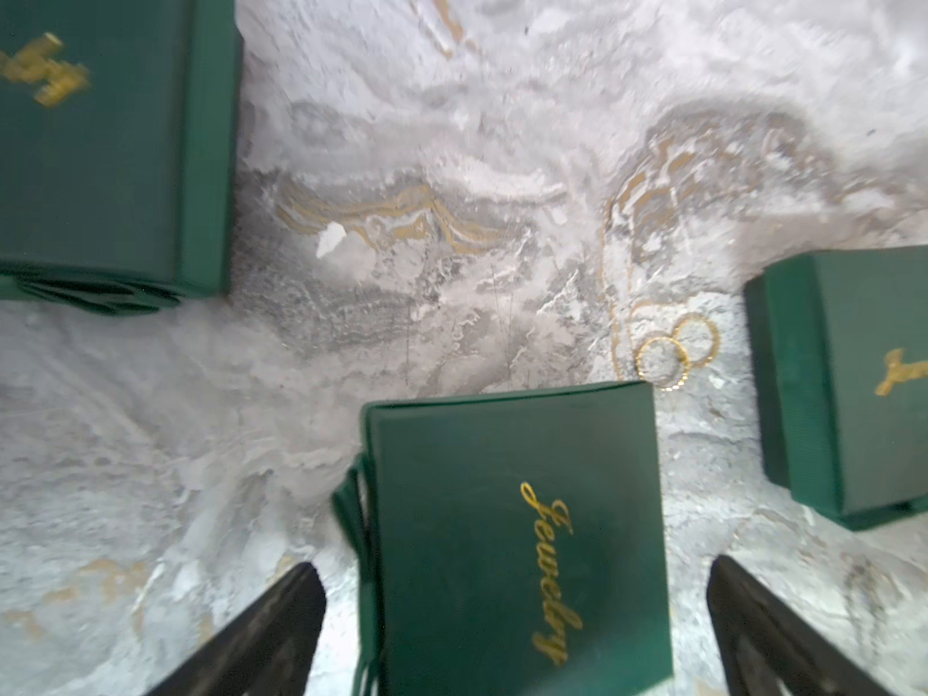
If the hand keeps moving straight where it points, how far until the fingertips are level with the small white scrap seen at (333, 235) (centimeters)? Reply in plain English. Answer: The fingertips would draw level with the small white scrap seen at (333, 235) after a forward move of 7.4 centimeters.
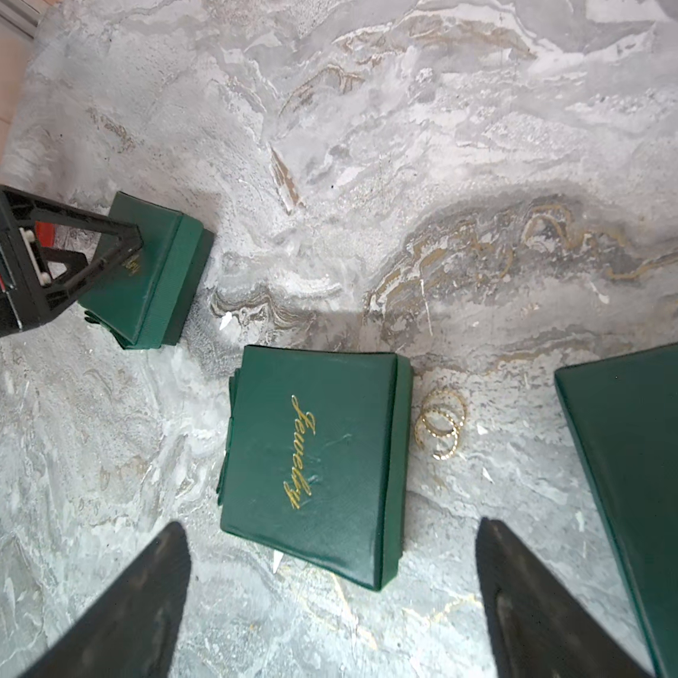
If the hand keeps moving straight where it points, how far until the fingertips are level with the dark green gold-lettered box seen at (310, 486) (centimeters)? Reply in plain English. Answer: The fingertips would draw level with the dark green gold-lettered box seen at (310, 486) after a forward move of 6.1 centimeters.
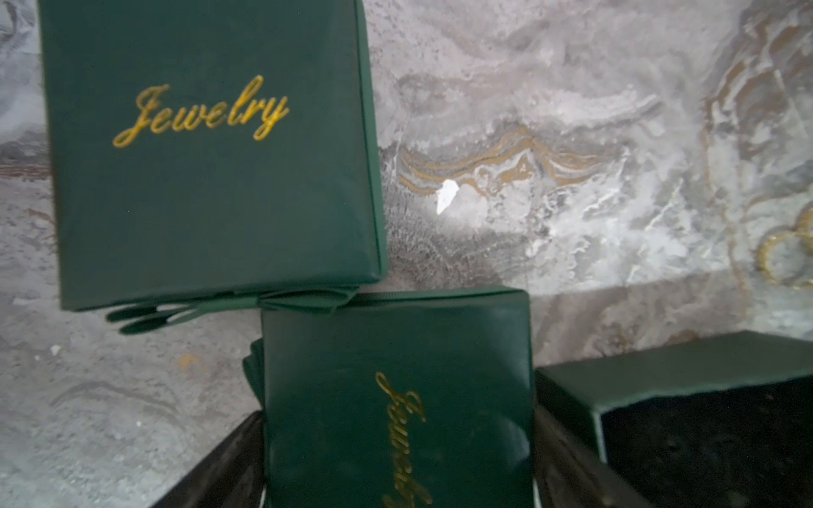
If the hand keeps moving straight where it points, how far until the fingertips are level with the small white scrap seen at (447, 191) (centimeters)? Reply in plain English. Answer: The fingertips would draw level with the small white scrap seen at (447, 191) after a forward move of 4.4 centimeters.
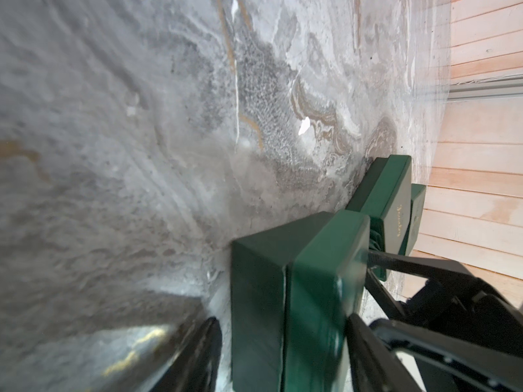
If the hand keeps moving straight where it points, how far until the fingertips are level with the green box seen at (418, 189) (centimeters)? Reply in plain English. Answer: The fingertips would draw level with the green box seen at (418, 189) after a forward move of 20.5 centimeters.
